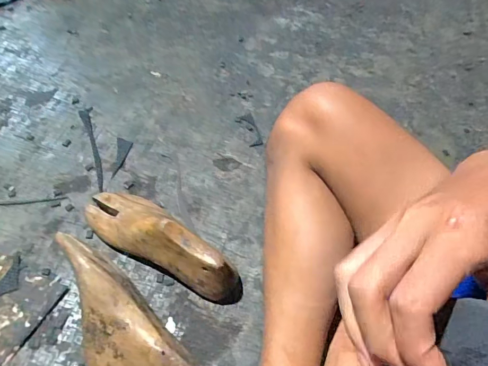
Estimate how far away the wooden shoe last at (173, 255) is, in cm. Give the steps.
Opposite edges: (86, 206), (242, 294)
Real size: about 24.4 cm
Size in pixels = sqrt((242 - 86)^2 + (294 - 206)^2) = 179 px
Focal length: about 390 px
Depth = focal length * real size / size in pixels = 390 * 24.4 / 179 = 53.2 cm
